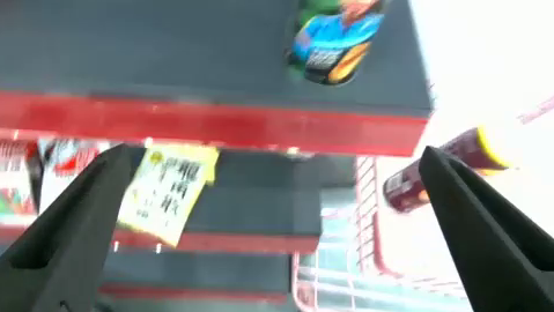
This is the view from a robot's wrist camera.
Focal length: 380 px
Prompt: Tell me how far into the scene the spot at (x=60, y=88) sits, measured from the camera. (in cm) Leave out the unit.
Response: 28.1

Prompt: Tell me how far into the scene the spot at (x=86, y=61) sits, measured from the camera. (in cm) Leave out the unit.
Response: 29.5

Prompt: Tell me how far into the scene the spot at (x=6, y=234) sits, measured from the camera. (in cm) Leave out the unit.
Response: 63.7

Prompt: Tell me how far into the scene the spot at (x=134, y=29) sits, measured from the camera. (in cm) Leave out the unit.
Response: 31.7

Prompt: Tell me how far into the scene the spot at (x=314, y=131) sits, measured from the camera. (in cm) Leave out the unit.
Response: 31.5

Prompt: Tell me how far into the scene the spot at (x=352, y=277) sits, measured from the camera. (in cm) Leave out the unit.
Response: 112.0

